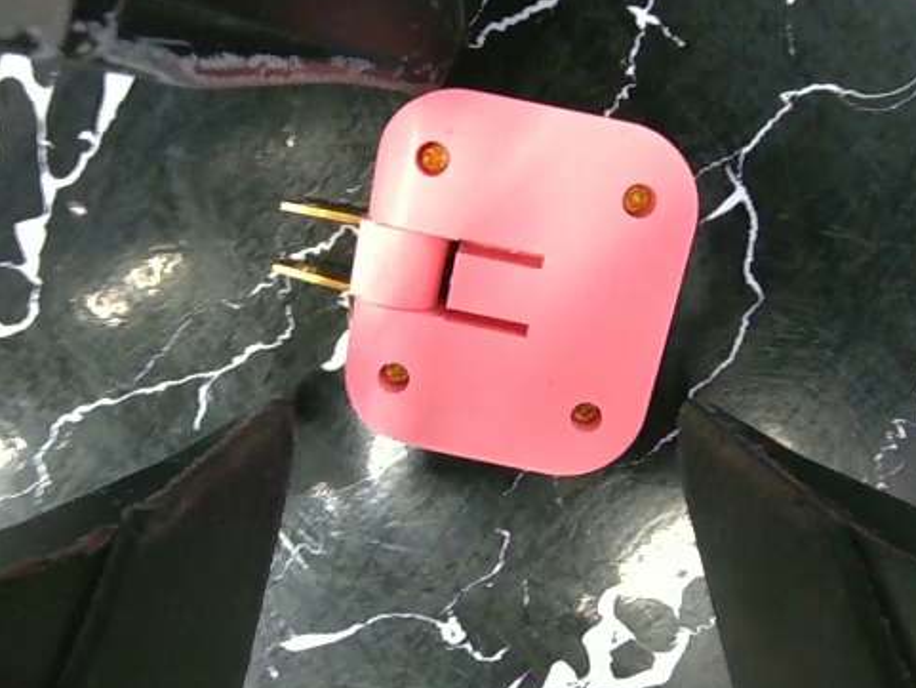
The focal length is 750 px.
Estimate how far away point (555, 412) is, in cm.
13.5
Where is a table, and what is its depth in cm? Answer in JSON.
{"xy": [865, 143], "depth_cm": 13.8}
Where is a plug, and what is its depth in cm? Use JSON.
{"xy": [522, 286], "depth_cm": 13.0}
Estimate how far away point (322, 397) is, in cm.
15.5
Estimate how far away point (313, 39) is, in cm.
8.9
